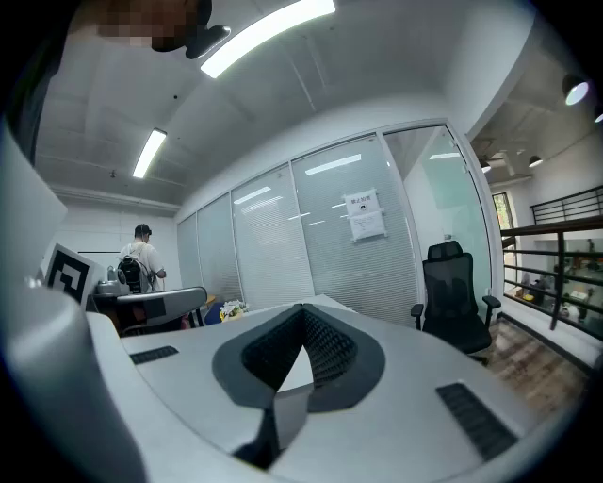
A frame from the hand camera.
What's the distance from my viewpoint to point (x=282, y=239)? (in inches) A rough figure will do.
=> 69 in
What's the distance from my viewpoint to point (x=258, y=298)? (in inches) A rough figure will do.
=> 74 in
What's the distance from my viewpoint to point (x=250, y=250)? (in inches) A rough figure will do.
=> 77 in
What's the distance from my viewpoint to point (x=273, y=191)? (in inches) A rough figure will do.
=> 73 in
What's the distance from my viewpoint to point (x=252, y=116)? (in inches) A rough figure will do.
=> 81 in
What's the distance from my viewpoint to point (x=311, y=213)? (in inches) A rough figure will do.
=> 64 in
